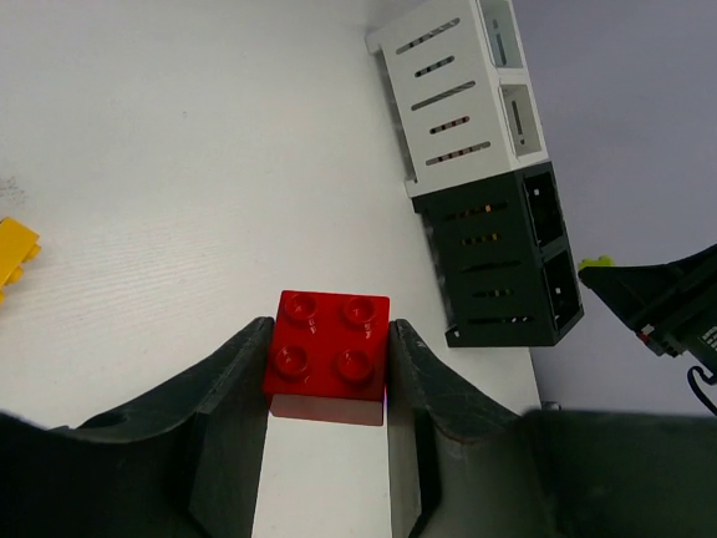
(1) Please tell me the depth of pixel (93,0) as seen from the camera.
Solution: Approximately 329 mm
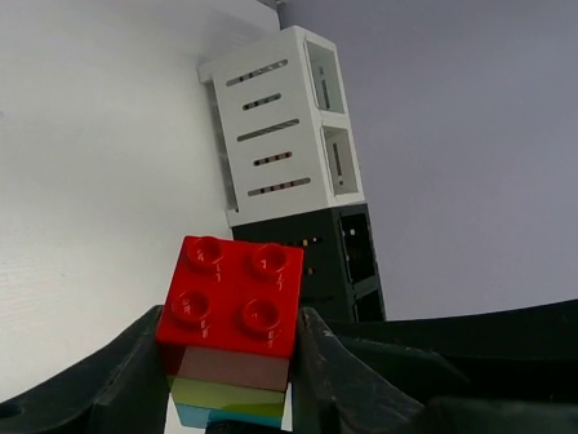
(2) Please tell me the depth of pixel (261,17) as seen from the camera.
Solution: Approximately 741 mm
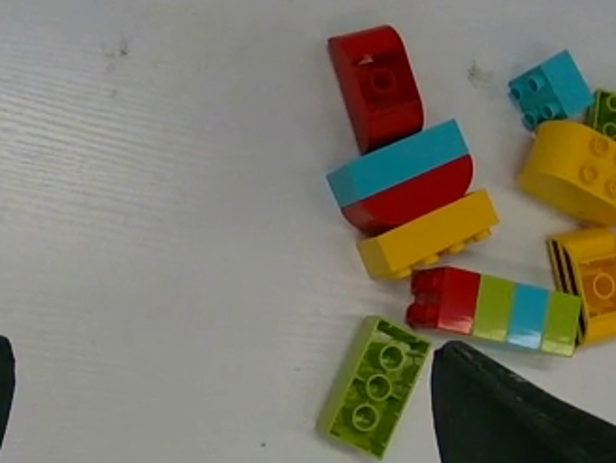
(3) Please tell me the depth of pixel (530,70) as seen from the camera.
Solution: Approximately 401 mm
